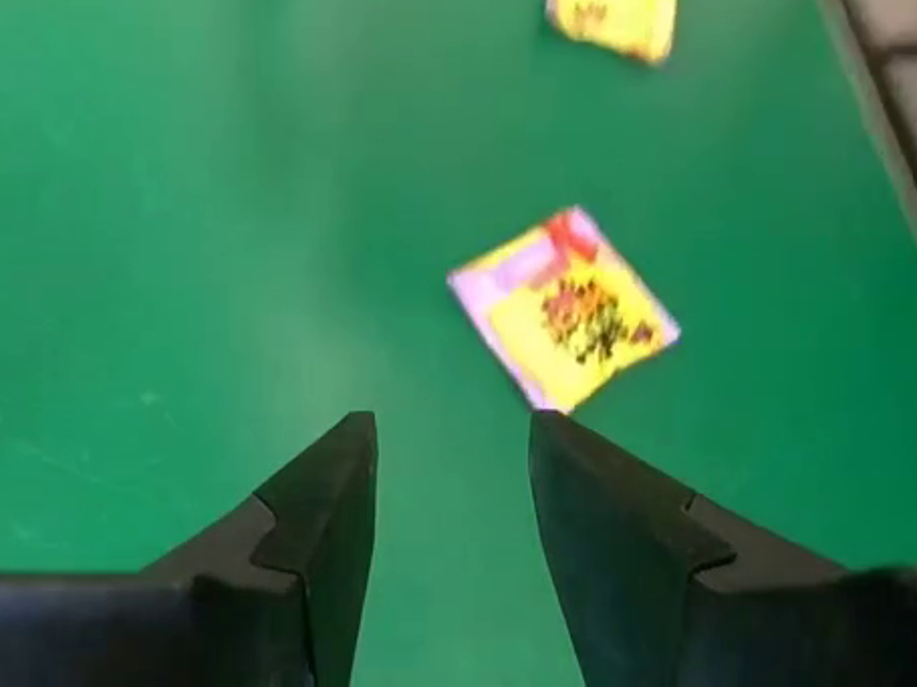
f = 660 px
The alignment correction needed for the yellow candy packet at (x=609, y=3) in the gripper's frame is 10.9 cm right and 10.5 cm up.
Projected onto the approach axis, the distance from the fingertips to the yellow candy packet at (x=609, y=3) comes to 31.9 cm.
